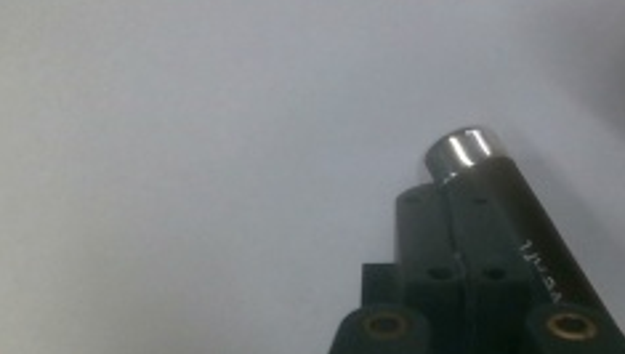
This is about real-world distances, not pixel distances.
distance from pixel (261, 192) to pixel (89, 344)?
0.053 metres
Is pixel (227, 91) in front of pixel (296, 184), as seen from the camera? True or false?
False
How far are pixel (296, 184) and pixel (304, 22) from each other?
0.052 metres
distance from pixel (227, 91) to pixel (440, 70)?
0.059 metres
